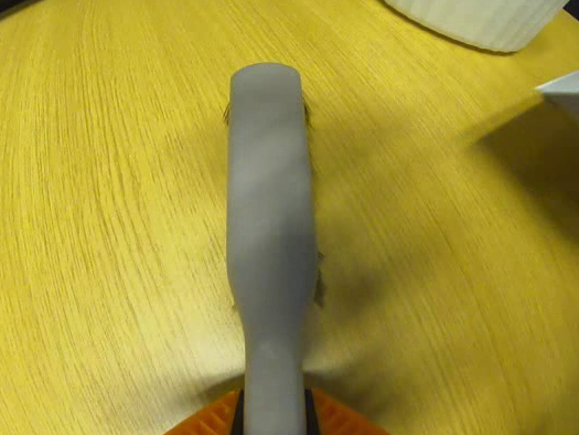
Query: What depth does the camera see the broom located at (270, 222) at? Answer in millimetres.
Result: 118 mm.
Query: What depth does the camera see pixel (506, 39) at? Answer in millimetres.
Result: 206 mm.
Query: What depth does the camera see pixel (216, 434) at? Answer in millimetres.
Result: 91 mm.
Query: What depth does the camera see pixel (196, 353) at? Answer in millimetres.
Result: 137 mm.
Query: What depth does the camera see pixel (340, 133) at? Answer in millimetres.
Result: 180 mm.
